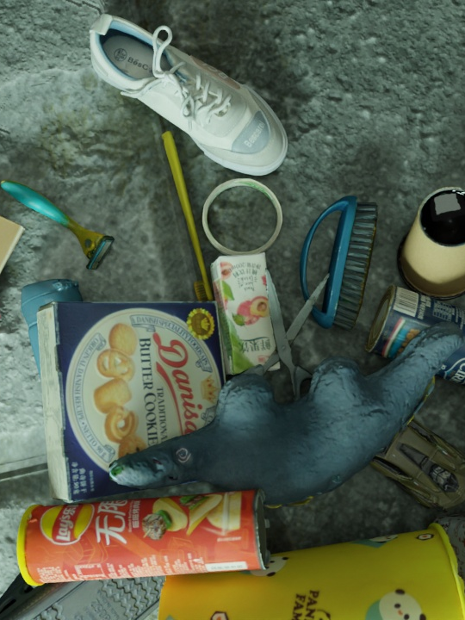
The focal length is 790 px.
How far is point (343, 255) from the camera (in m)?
0.799
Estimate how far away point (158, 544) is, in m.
0.662
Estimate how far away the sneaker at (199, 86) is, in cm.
82.5
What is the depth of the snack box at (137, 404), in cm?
76.6
